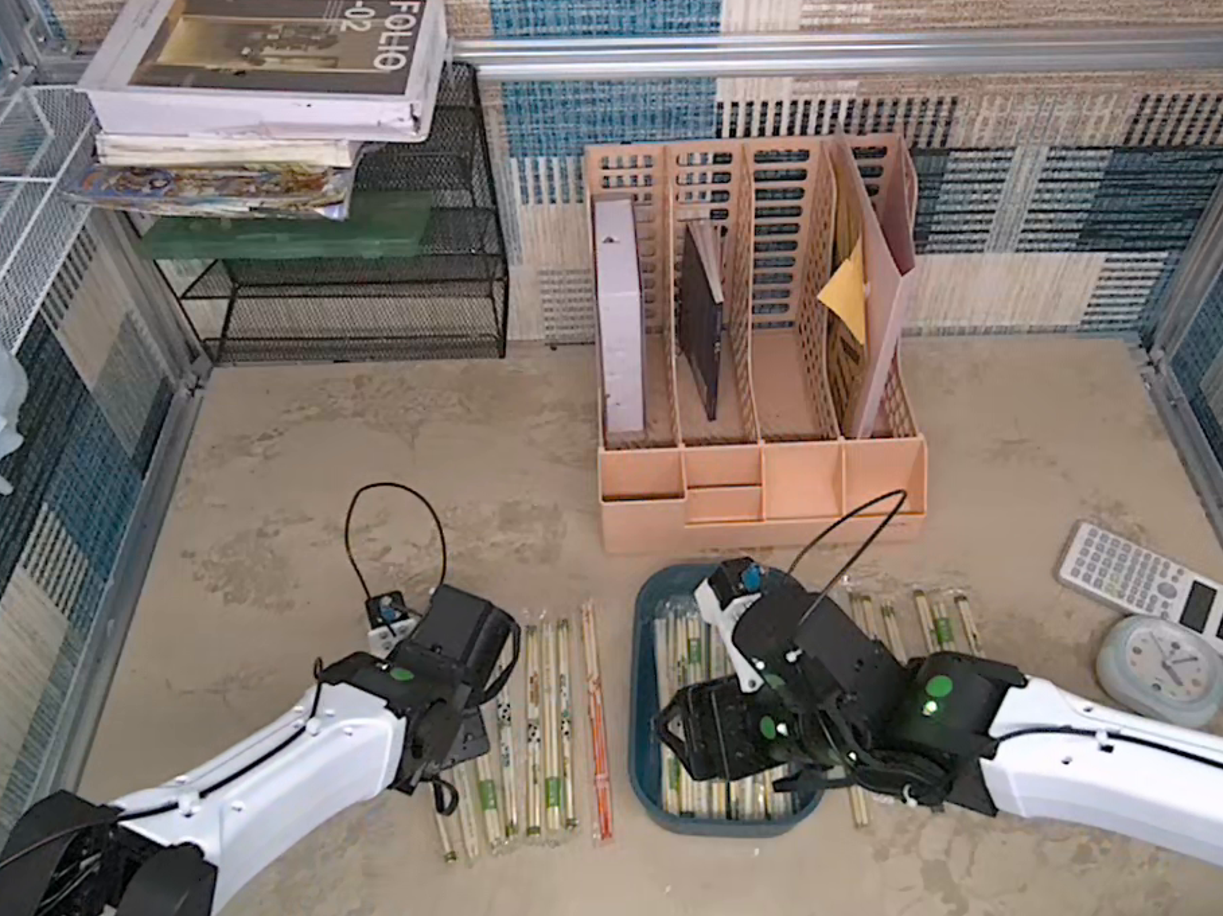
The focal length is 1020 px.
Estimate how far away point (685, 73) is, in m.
1.006
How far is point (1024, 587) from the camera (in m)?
1.021
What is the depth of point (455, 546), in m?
1.059
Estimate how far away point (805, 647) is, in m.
0.595
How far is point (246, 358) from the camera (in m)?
1.278
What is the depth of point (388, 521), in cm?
108.4
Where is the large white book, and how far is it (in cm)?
(291, 63), 85.0 cm
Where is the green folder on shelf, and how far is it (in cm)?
(363, 234), 96.4 cm
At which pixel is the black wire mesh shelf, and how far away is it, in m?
(450, 303), 1.221 m
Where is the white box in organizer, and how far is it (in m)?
(616, 230), 1.048 m
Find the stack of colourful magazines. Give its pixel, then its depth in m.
(213, 176), 0.842 m
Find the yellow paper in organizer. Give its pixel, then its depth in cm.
(844, 293), 90.6 cm
